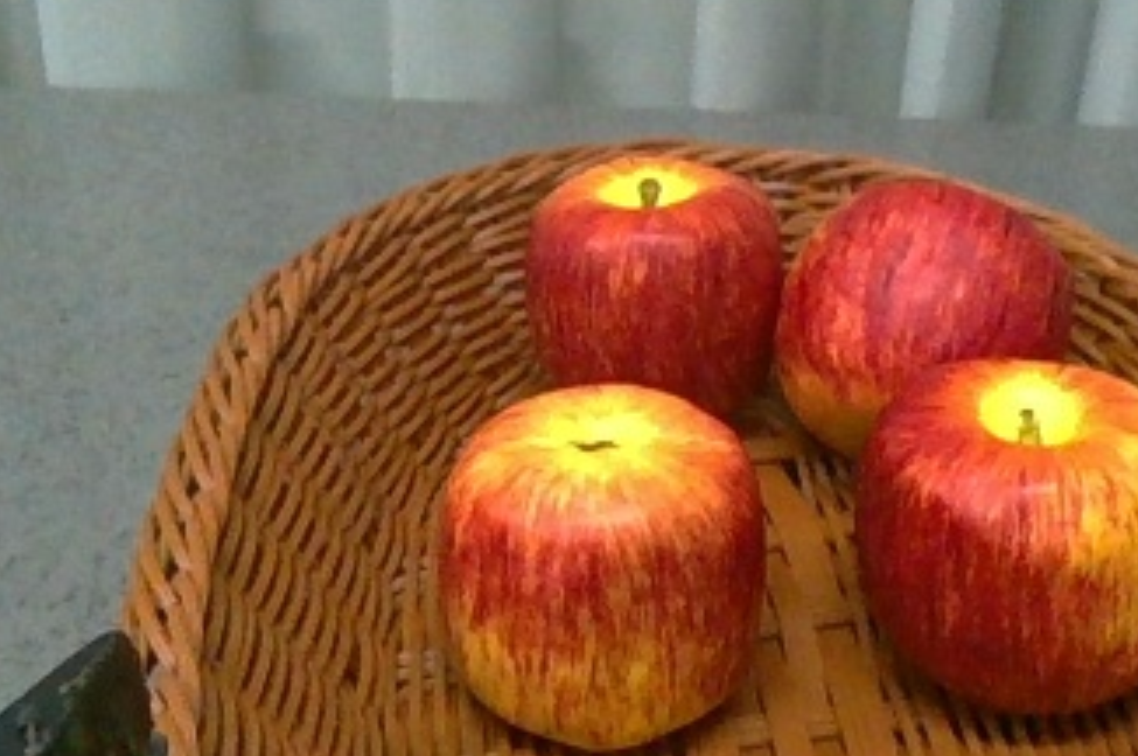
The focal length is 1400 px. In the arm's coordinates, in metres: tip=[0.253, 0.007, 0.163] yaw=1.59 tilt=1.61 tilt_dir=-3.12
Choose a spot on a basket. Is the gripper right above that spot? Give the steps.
Basket: pixel (218, 551)
Going straight down, the gripper lands: below the image
Error right in the image ≈ -0.074 m
Error up in the image ≈ 0.131 m
Image right, in the arm's axes = (cos(yaw), sin(yaw)) = (cos(1.59), sin(1.59)) = (-0.019, 1.000)
Image up, in the arm's axes = (-sin(yaw), cos(yaw)) = (-1.000, -0.019)
Move = error right × image right + error up × image up = -0.074 × (-0.019, 1.000) + 0.131 × (-1.000, -0.019) = (-0.130, -0.076) m
New position = tip + move = (0.253, 0.007) + (-0.130, -0.076) = (0.123, -0.069) m
Distance to move = √((-0.130)² + (-0.076)²) = 0.151 m
Lined up (within 0.02 m)? 0.151 ≥ 0.02, so no
